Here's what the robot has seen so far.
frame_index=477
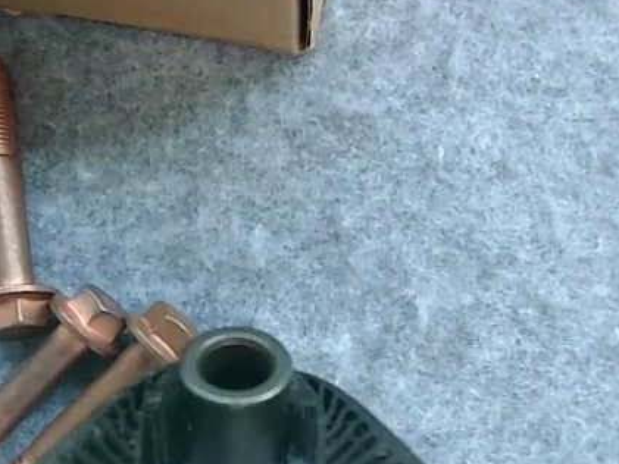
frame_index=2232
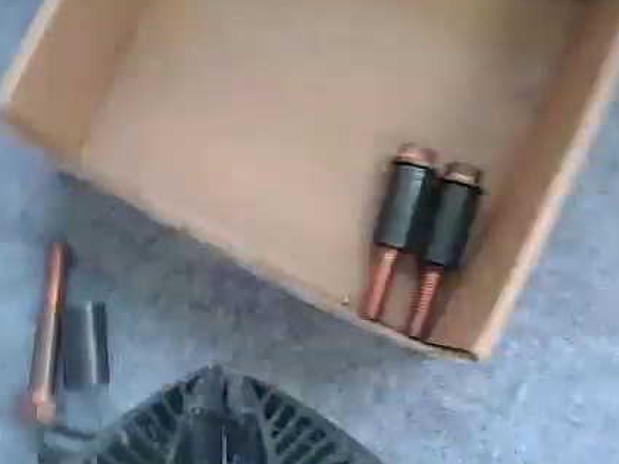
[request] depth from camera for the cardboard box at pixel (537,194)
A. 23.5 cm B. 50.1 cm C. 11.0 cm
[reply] A
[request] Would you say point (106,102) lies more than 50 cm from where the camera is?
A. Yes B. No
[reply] B
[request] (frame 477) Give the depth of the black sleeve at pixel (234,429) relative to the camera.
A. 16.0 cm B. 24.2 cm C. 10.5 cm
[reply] C
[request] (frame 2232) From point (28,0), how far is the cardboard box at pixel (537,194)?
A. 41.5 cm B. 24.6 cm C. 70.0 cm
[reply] B
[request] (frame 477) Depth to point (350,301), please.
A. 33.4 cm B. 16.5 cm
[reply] B
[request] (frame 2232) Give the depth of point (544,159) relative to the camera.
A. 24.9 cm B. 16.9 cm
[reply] A
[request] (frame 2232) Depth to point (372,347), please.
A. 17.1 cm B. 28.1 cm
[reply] B
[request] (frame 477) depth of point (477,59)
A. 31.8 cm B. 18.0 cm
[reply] B
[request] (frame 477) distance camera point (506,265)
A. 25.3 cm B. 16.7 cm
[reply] B
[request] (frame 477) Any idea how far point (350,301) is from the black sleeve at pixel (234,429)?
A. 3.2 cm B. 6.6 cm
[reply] B
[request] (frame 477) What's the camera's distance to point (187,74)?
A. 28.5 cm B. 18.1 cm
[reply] B
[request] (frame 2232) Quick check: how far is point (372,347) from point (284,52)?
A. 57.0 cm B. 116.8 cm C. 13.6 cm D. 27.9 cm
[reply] C
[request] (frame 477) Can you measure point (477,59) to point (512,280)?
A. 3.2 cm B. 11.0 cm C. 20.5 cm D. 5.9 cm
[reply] D
